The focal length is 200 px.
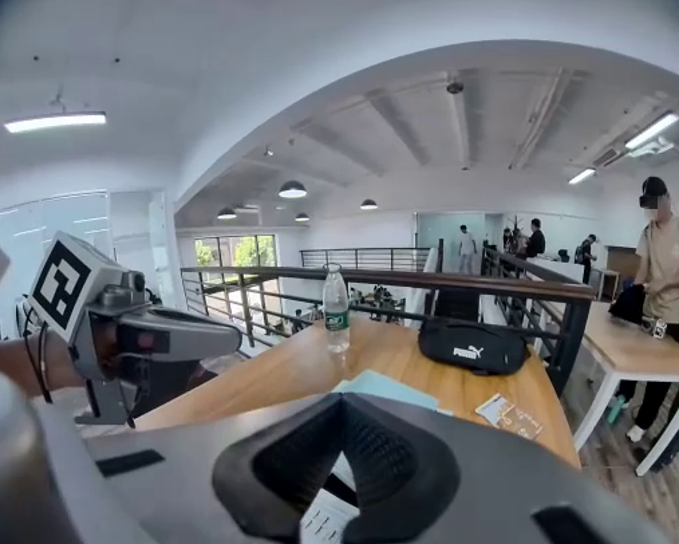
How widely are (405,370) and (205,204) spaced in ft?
19.380

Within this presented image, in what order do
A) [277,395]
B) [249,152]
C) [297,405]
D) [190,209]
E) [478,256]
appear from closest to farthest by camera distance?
[297,405]
[277,395]
[249,152]
[190,209]
[478,256]

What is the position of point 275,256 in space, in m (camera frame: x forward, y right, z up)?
(6.646, -2.152, 0.531)

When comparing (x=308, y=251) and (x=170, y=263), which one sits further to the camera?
(x=308, y=251)

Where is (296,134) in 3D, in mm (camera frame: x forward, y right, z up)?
(3585, -848, 2704)

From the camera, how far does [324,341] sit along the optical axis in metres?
0.811

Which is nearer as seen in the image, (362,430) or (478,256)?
(362,430)

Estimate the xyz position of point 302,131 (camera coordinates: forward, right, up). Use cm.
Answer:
(355.8, -74.0, 274.1)

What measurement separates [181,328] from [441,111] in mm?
4659

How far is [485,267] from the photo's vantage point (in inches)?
184.21

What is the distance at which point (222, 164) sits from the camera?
6.249ft

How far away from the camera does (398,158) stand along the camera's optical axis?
488.3 centimetres

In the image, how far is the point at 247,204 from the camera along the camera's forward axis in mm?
5496

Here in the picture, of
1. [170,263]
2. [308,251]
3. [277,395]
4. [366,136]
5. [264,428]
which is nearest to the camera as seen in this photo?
[264,428]

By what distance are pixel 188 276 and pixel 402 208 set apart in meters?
5.426

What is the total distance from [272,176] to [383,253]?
12.600ft

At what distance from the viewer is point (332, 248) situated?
6871 mm

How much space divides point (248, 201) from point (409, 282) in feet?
19.147

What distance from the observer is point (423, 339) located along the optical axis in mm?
681

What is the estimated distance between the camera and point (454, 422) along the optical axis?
5.9 cm

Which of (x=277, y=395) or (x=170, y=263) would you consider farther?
(x=170, y=263)

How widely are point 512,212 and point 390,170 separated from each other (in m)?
3.489

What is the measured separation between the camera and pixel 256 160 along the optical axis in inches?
159.40
